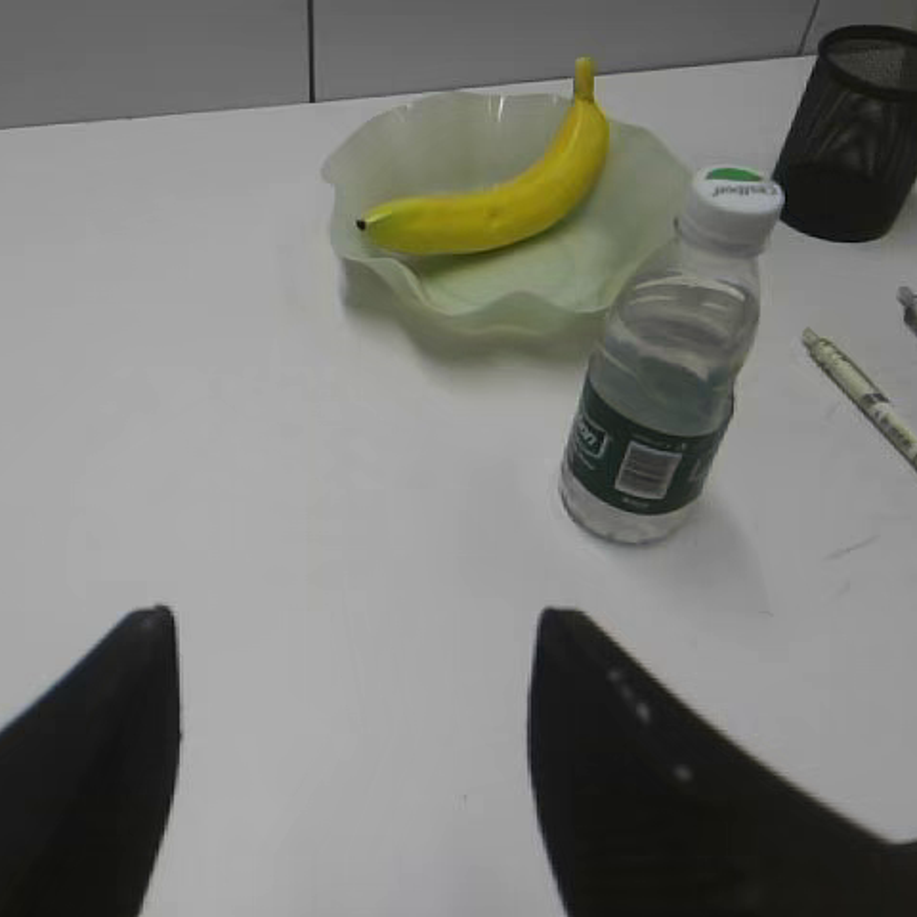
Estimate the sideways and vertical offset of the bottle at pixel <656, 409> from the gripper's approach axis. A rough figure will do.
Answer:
12 cm right, 5 cm down
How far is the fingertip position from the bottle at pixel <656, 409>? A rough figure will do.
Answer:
27 cm
